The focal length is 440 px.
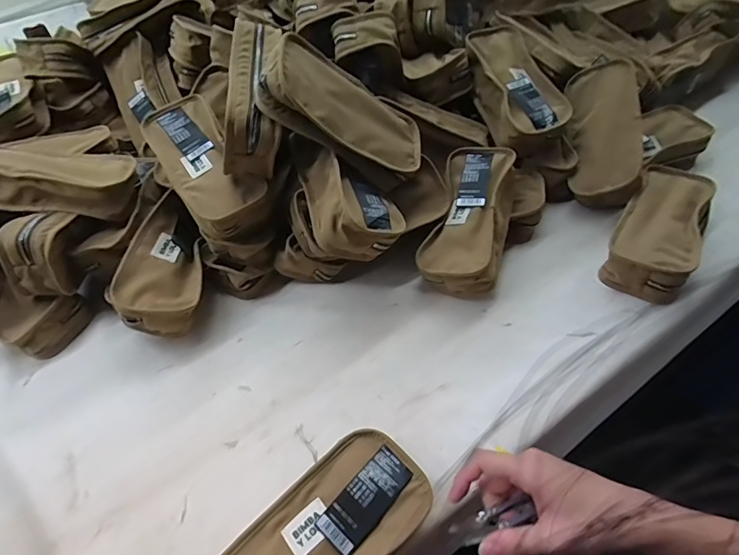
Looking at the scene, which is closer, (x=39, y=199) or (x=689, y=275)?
(x=689, y=275)

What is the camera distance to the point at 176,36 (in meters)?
0.678

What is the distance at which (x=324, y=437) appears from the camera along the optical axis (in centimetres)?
44.7

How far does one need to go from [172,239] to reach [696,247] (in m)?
0.601

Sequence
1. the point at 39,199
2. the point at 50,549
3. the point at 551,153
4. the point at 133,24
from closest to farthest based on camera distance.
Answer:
1. the point at 50,549
2. the point at 39,199
3. the point at 551,153
4. the point at 133,24

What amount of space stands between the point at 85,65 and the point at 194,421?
2.066ft

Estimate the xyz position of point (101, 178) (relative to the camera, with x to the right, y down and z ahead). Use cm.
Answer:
(-32.4, -12.0, 53.7)

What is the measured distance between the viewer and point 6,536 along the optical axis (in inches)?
16.23

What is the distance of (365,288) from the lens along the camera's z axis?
1.888 feet

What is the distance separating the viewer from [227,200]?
1.636ft

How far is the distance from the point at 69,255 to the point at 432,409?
45.9cm

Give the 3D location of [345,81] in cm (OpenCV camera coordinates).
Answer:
(-2.6, -21.4, 48.5)

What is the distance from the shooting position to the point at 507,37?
0.651 meters

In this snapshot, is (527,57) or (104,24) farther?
(104,24)

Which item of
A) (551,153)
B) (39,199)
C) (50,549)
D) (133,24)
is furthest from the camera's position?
(133,24)

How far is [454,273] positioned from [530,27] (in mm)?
521

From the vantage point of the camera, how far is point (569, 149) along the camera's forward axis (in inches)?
24.73

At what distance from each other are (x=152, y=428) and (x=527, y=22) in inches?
32.74

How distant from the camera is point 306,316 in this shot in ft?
1.781

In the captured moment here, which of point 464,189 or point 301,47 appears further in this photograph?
point 464,189

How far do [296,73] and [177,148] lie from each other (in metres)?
0.191

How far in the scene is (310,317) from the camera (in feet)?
1.774

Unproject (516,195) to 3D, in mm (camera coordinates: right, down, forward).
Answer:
(196, -109, 591)
